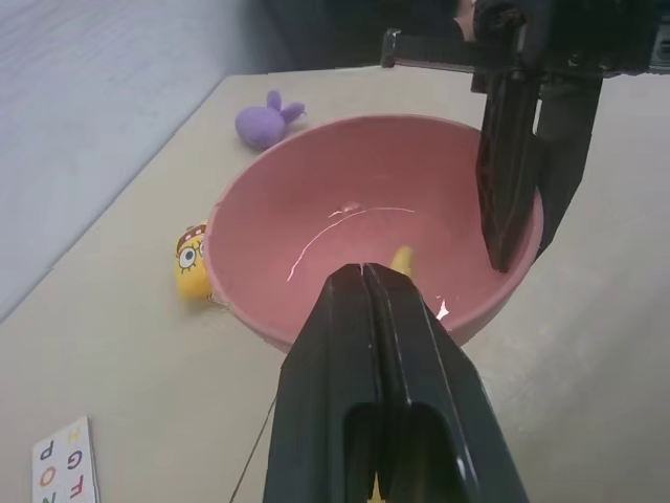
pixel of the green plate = not in frame
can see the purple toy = yes
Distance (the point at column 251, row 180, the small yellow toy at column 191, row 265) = 198 millimetres
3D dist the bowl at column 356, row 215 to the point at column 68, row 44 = 522 millimetres
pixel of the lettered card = column 62, row 473
